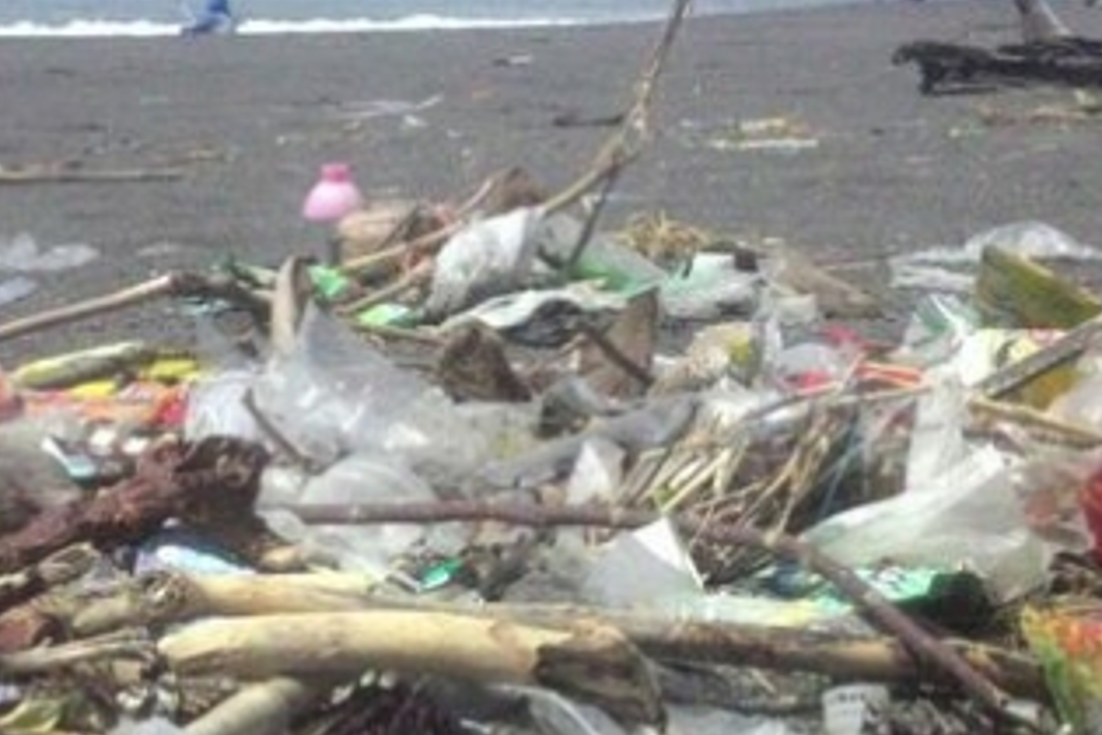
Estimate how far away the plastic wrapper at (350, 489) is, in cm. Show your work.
Edge pixels: (266, 513), (430, 484)
Physical span ≈ 31.4 cm
Span in the image = √((430 − 266)² + (513 − 484)²) = 167 px
Focal length ≈ 2070 px
Depth = focal length × physical span / span in the image = 2070 × 31.4 / 167 = 389.2 cm
